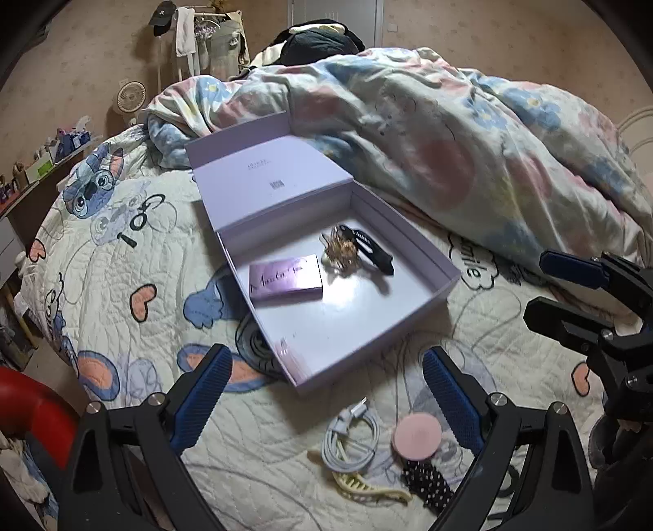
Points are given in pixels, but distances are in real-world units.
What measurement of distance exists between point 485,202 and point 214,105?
68.0 cm

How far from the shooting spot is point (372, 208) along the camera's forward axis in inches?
14.33

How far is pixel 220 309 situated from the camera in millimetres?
298

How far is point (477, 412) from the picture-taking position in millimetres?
62

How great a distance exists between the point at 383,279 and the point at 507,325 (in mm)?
199

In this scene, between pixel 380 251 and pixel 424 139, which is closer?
pixel 380 251

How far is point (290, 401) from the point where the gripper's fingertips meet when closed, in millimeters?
144

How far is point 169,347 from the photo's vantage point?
258 millimetres

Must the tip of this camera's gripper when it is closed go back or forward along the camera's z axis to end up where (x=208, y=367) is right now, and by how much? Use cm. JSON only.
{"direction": "back", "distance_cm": 4.2}

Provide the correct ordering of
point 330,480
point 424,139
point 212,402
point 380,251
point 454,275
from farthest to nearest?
point 424,139
point 380,251
point 454,275
point 330,480
point 212,402

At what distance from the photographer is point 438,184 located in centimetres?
35.8

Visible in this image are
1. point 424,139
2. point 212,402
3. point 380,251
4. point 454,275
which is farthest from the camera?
point 424,139

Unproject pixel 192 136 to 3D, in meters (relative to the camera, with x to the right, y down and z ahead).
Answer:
(-0.357, -0.375, 0.525)

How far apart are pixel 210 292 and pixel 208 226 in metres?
0.137

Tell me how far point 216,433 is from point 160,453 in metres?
0.201

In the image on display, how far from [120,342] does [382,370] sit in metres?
0.342

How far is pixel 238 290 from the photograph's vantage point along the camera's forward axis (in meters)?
0.319

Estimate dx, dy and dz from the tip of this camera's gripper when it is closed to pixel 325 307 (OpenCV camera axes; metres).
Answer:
(0.000, 0.002, 0.169)

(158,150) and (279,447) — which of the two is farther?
(158,150)

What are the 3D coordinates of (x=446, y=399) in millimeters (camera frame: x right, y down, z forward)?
(47, 48, 82)

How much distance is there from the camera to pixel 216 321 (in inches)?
11.31

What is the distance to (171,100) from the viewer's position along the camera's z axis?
507 millimetres

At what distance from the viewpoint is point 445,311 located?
0.982ft

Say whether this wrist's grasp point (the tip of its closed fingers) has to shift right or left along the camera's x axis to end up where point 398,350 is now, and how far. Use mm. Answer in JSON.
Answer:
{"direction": "right", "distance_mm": 83}

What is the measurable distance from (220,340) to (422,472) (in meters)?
0.262

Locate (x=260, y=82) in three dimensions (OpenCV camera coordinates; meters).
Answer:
(-0.161, -0.477, 0.466)
